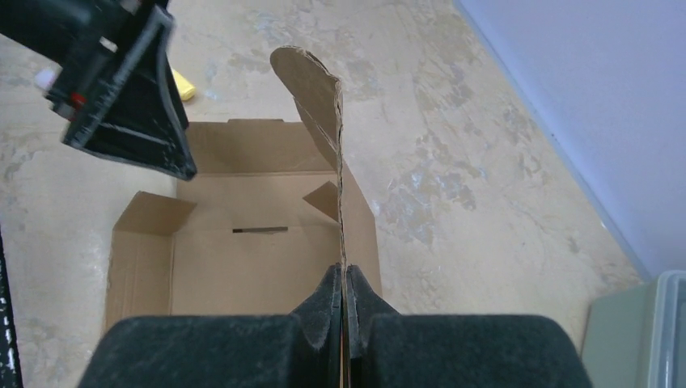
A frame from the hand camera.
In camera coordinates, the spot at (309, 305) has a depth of 94 mm.
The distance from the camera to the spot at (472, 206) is 476 mm.
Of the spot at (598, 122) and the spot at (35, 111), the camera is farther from the spot at (598, 122).
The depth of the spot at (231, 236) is 384 mm.
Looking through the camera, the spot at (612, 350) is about 375 mm away.
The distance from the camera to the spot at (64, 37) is 206 mm.
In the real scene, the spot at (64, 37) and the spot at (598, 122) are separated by 612 mm, point to point.
